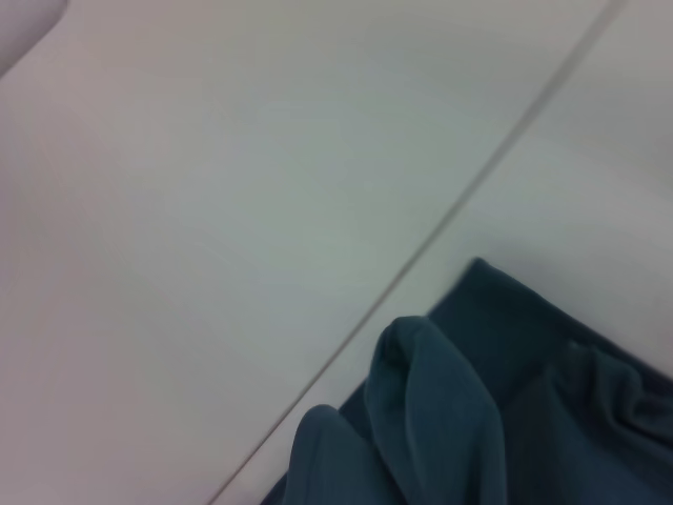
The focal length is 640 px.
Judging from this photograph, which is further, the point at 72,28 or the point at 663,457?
the point at 72,28

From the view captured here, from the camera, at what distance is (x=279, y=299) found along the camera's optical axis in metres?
0.480

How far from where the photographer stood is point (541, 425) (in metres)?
0.373

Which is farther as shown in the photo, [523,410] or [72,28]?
[72,28]

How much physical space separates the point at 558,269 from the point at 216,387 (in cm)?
25.0

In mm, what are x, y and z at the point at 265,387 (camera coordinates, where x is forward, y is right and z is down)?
(449, -45, 92)

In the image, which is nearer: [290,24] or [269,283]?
[269,283]

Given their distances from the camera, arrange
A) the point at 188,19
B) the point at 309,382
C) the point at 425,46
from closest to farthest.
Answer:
the point at 309,382 < the point at 425,46 < the point at 188,19

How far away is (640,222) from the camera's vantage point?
1.372 ft

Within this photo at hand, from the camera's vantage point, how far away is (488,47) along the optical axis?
0.528m

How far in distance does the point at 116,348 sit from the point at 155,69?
305 millimetres

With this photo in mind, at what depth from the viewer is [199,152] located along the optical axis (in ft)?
1.911

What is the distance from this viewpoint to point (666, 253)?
404 millimetres

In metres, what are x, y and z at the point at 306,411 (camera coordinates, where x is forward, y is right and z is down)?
(0.428, -0.015, 0.104)

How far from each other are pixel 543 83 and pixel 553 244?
0.140m

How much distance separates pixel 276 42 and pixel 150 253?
0.779 ft

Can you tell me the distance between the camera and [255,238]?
0.515m

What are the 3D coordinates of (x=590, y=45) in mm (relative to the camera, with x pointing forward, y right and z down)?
(496, 200, -162)

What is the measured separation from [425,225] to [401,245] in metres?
0.023

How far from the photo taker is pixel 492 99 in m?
0.503

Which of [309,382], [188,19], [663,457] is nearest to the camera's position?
[663,457]

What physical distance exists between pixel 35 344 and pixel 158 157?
7.68 inches

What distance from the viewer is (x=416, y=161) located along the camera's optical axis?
0.499 meters
